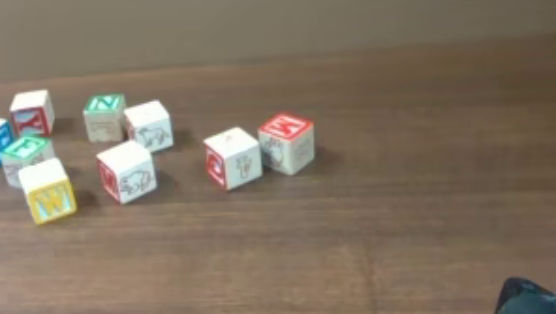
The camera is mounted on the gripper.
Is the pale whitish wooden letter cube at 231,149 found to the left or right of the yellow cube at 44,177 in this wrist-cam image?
right
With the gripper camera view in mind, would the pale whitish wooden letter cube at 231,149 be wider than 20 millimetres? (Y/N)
Y
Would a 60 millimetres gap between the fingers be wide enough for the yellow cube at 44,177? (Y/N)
Y
